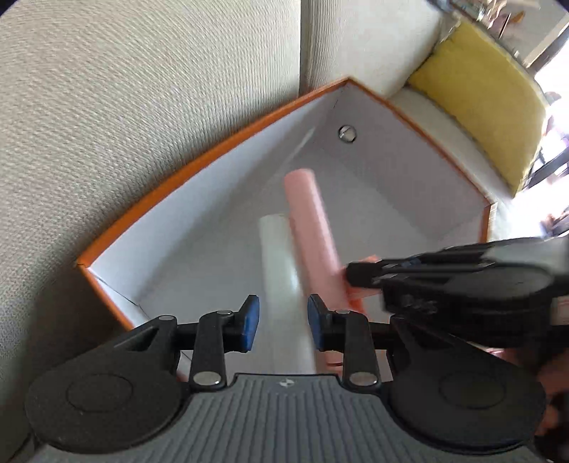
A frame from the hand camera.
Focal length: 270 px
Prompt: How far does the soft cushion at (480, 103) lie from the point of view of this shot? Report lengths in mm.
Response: about 443 mm

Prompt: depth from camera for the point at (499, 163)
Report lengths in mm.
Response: about 478 mm

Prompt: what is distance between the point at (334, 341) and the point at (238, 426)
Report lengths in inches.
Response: about 2.2 in

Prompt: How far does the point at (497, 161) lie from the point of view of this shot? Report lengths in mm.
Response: about 477 mm

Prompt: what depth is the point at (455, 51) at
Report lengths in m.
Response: about 0.428 m

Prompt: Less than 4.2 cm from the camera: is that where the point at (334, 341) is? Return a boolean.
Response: false

